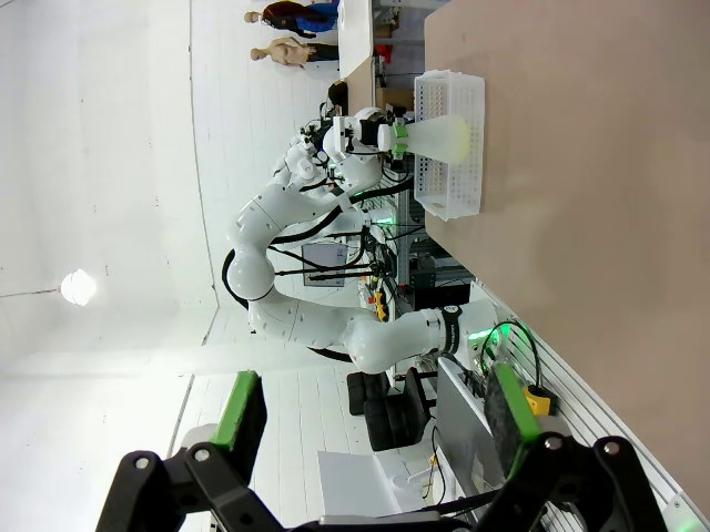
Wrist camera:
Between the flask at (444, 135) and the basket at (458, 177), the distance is 8 centimeters.
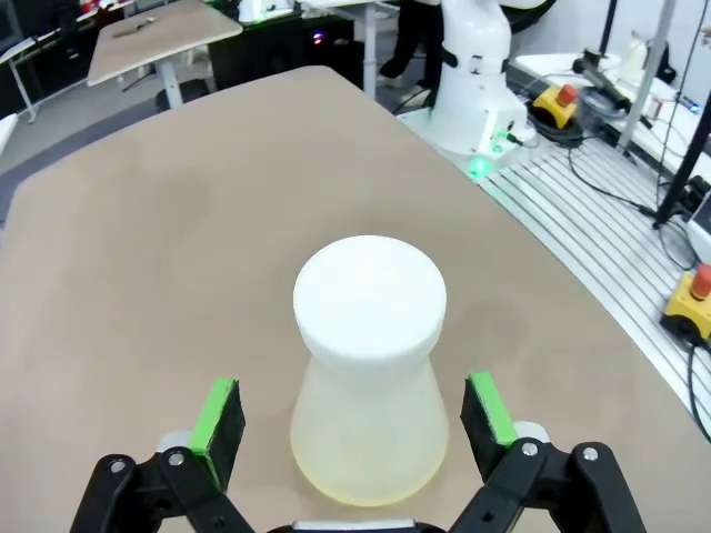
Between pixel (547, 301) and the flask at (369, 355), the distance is 27 centimeters.
